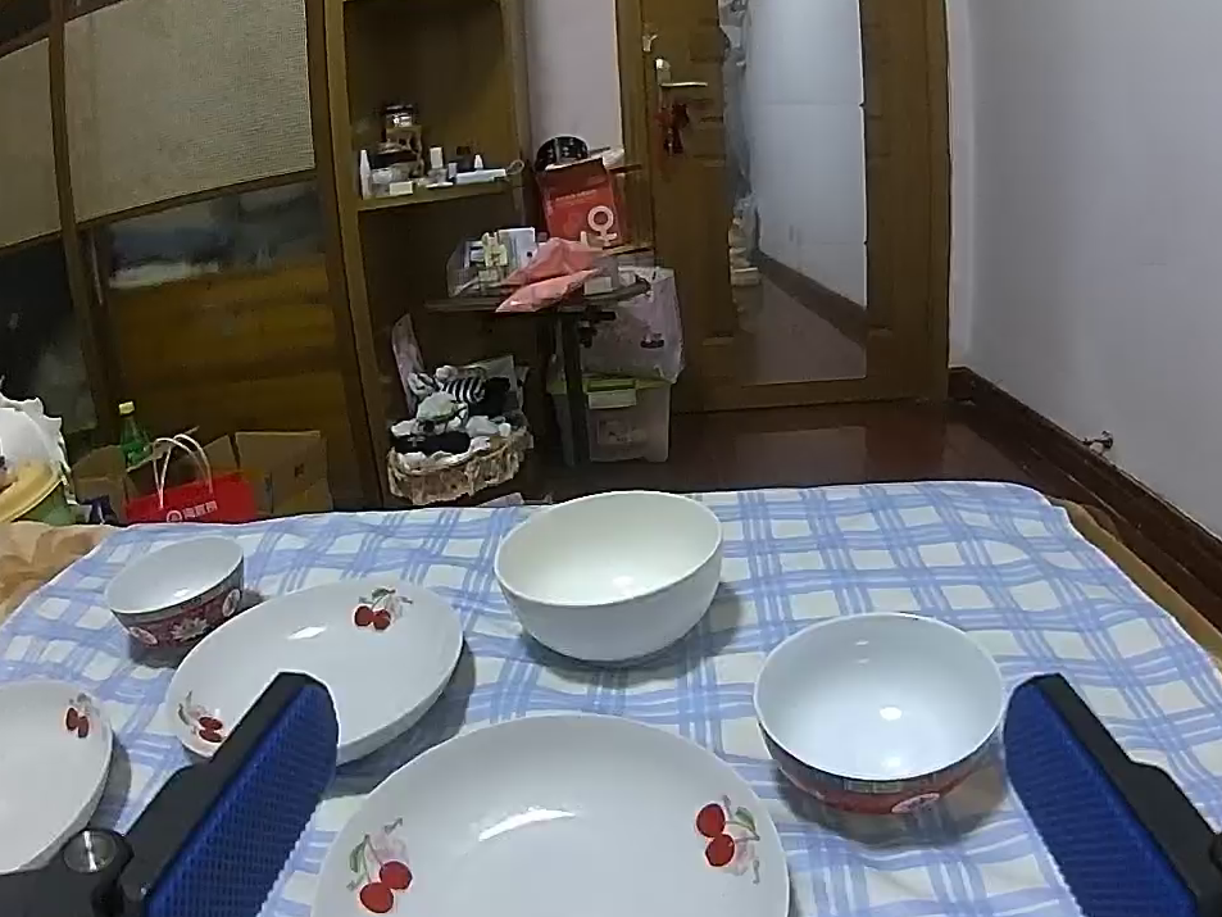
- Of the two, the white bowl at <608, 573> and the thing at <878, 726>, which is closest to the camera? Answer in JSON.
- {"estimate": "thing at <878, 726>"}
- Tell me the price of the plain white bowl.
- Can't tell from the photo.
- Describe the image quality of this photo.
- The photo is somewhat soft and grainy, with fine details smeared in the background.
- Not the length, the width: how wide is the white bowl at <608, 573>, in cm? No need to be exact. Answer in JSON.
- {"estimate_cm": 13}
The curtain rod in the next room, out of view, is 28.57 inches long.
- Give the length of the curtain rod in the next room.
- The curtain rod is 28.57 inches long.
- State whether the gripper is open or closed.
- The gripper is open, with its two jaws spread wide apart.
